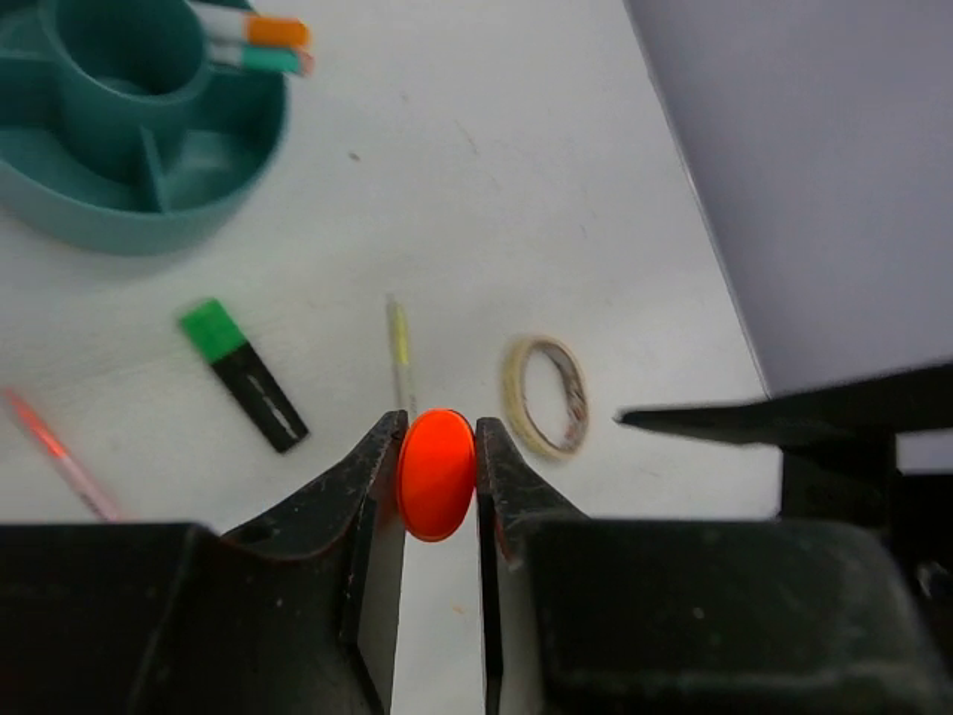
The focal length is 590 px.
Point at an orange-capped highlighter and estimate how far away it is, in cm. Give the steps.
Position in the image: (438, 453)
Endpoints: (436, 410), (436, 541)
Apparent span = 541 − 410 = 131 px
Actual span ≈ 2.7 cm
Depth = focal length × actual span ÷ apparent span = 590 × 2.7 ÷ 131 = 12.2 cm
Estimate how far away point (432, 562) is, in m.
0.43
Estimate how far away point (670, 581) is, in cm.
3.2
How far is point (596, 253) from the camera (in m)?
0.56
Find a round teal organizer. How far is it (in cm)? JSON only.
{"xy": [137, 142], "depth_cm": 28.1}
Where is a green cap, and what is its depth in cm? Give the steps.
Position in the image: (206, 323)
Endpoints: (195, 308), (229, 354)
Apparent span = √((229 − 195)² + (354 − 308)²) = 57 px
Actual span ≈ 3.3 cm
Depth = focal length × actual span ÷ apparent span = 590 × 3.3 ÷ 57 = 34.2 cm
